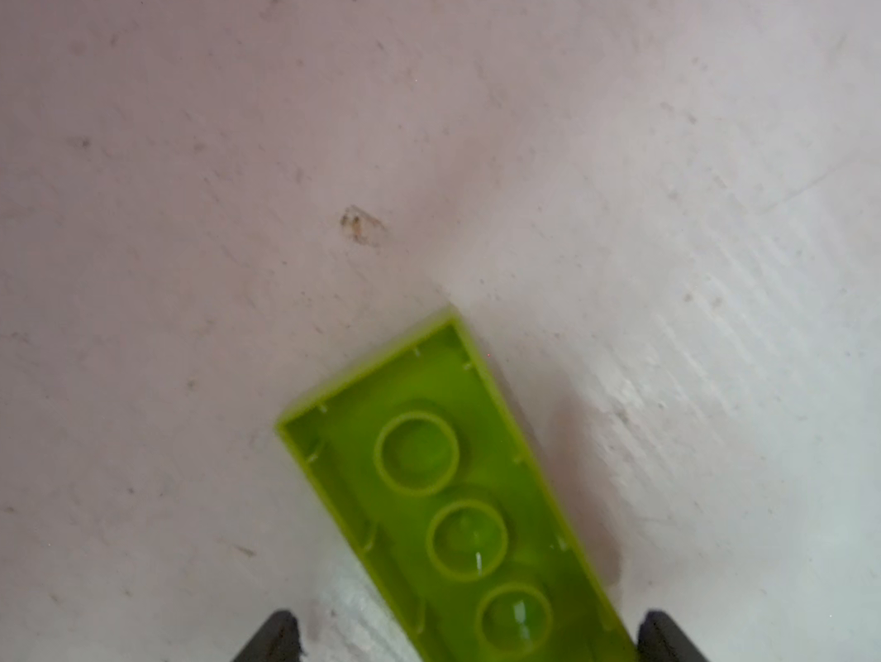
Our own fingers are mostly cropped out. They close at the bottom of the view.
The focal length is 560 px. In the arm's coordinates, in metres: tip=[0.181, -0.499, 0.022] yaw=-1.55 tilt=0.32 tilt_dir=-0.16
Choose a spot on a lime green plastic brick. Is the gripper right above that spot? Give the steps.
Lime green plastic brick: at (406, 442)
Spot straight below the gripper: (464, 653)
Gap right in the picture ~ -0.008 m
Gap up in the picture ~ 0.035 m
Picture right, in the arm's axes = (cos(yaw), sin(yaw)) = (cos(-1.55), sin(-1.55)) = (0.021, -1.000)
Picture up, in the arm's axes = (-sin(yaw), cos(yaw)) = (1.000, 0.021)
Move = gap right * picture right + gap up * picture up = -0.008 * (0.021, -1.000) + 0.035 * (1.000, 0.021) = (0.035, 0.009) m
New position = tip + move = (0.181, -0.499) + (0.035, 0.009) = (0.216, -0.490) m
Distance to move = sqrt(0.035**2 + 0.009**2) = 0.036 m
Lined up (within 0.02 m)? 0.036 >= 0.02, so no
